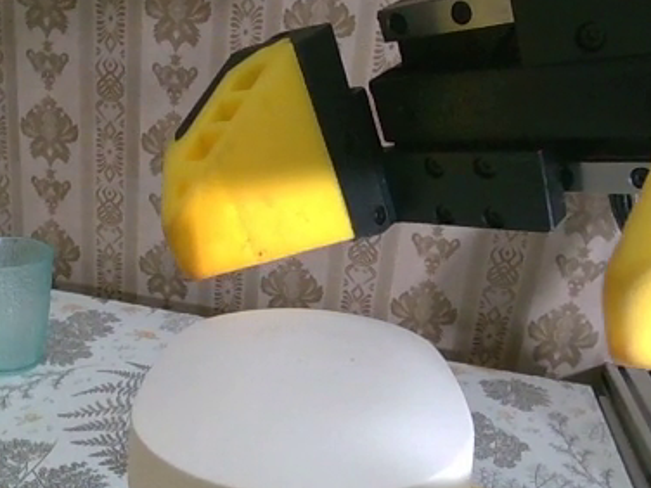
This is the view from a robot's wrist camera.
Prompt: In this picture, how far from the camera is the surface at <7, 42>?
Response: 703 mm.

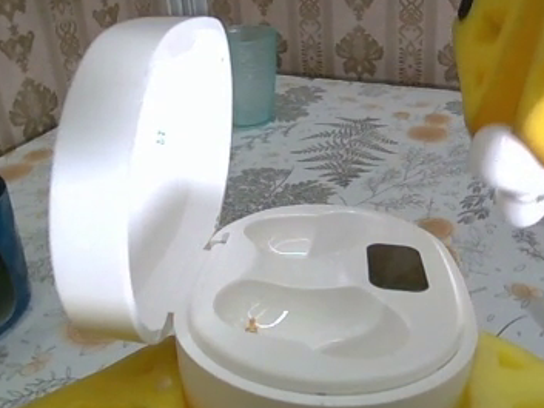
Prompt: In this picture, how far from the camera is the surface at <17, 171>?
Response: 594 mm.

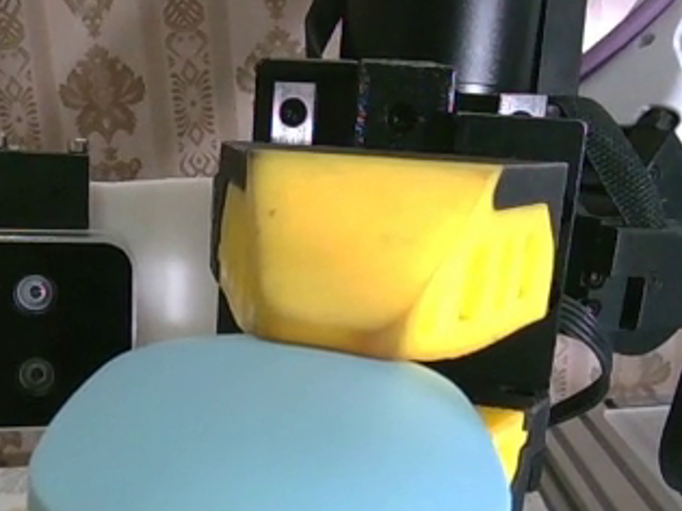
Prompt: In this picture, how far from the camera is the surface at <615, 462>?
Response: 638 mm.

